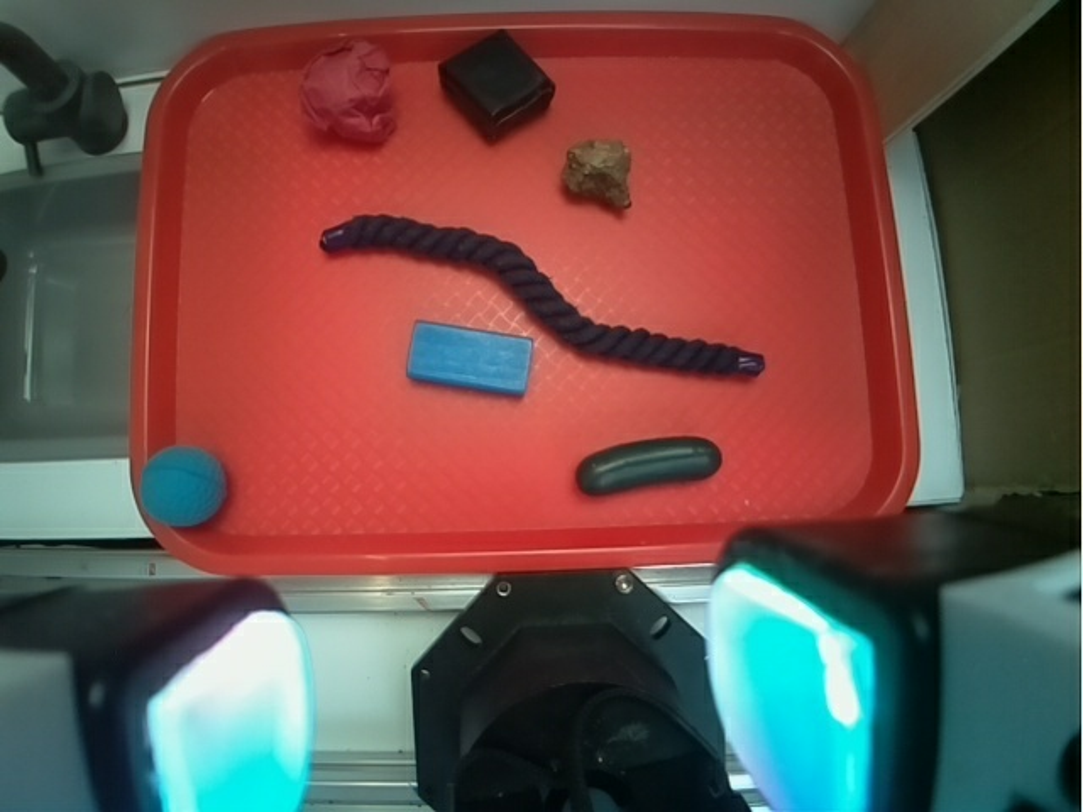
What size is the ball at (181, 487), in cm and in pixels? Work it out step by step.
True size ≈ 4.0 cm
Endpoints: (141, 487), (225, 487)
Size in the image = 225 − 141 = 84 px
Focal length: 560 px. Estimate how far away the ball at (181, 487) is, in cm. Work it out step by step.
Depth = focal length × true size ÷ size in the image = 560 × 4.0 ÷ 84 = 26.7 cm
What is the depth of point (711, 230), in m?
0.306
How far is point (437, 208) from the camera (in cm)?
30.7
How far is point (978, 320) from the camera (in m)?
0.291
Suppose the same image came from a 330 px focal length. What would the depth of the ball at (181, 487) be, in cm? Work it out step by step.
Depth = focal length × true size ÷ size in the image = 330 × 4.0 ÷ 84 = 15.7 cm
